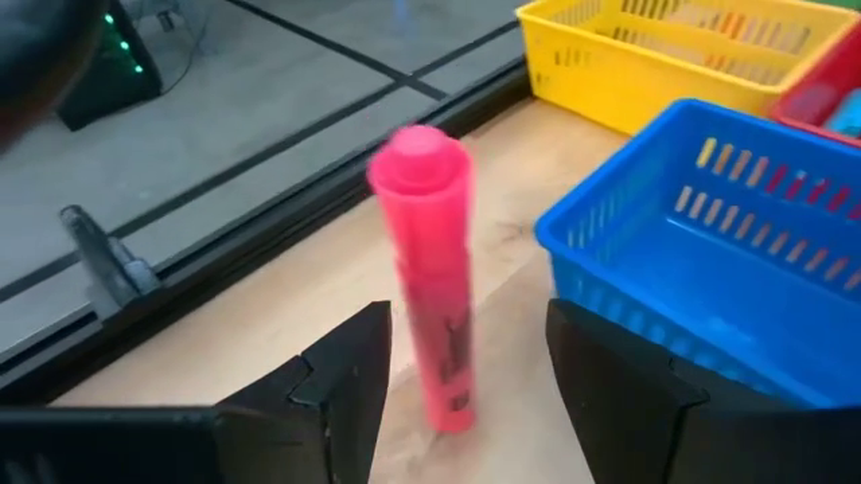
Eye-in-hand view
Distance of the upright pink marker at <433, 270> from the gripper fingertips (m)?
0.026

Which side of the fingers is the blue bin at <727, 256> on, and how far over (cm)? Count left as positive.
-12.4

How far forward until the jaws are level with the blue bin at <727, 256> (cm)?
8.8

